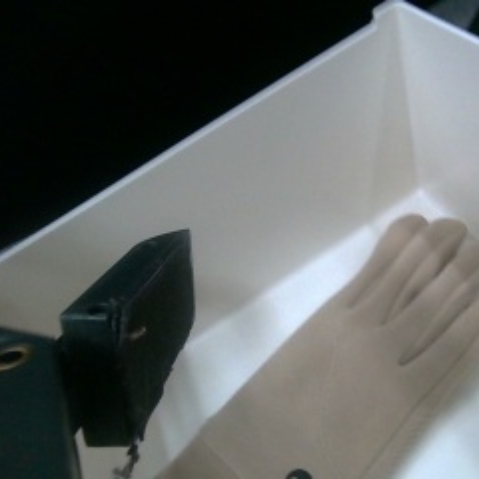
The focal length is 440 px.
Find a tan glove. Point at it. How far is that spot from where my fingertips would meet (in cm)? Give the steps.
Where the fingertips would meet: pixel (339, 264), depth ≈ 11.2 cm
Tan glove: pixel (316, 414), depth ≈ 22.4 cm
Forward = object depth - fingertip depth = 22.4 - 11.2 = 11.2 cm
Right of the fingertips ≈ -0.3 cm
Down from the fingertips ≈ 8.4 cm
Distance = √(forward² + right² + down²) = √(11.2² + (-0.3)² + 8.4²) = 14.0 cm
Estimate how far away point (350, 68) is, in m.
0.231
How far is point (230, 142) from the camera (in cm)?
22.5
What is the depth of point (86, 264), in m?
0.228
